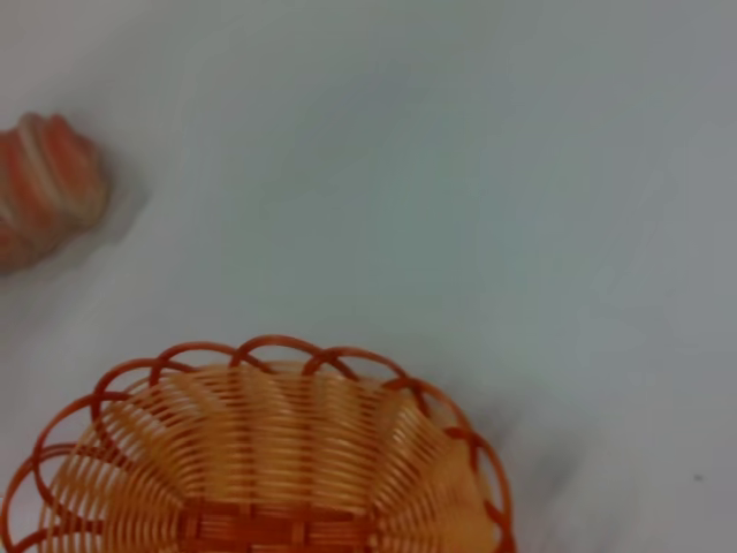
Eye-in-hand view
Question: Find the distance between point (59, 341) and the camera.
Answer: 33.6cm.

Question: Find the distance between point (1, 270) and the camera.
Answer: 34.6cm.

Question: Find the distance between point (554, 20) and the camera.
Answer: 34.8cm.

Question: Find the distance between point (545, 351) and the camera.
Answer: 29.3cm.

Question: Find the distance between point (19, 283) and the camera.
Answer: 35.2cm.

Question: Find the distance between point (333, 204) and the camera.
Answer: 33.3cm.

